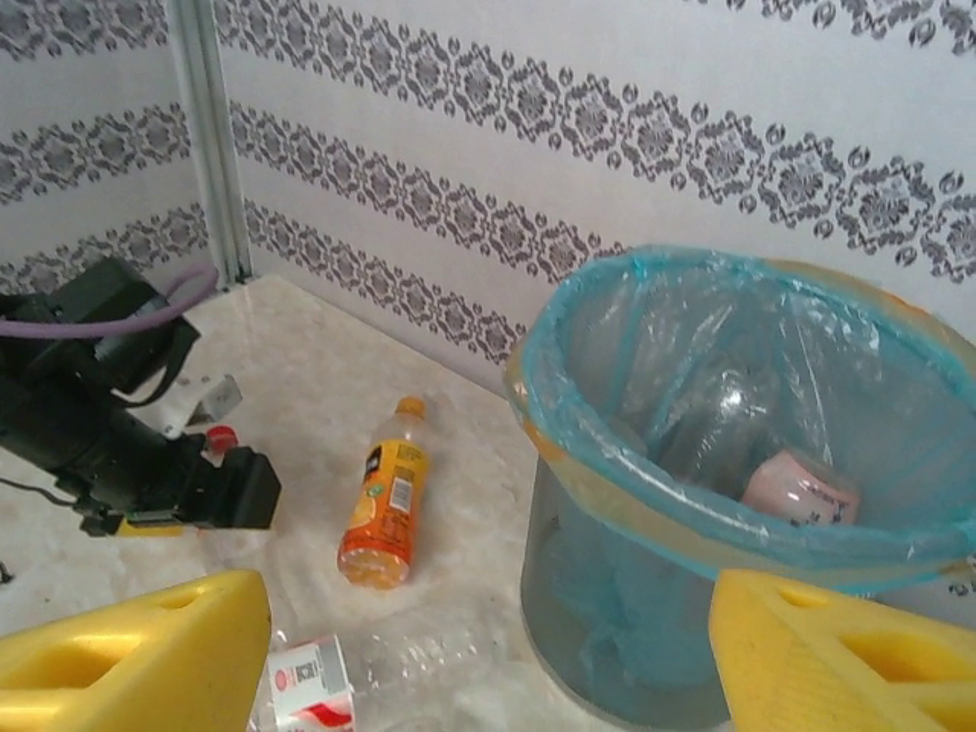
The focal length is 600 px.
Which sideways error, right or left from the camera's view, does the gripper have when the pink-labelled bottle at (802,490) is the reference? Left.
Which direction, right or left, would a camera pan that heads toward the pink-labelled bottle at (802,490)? Right.
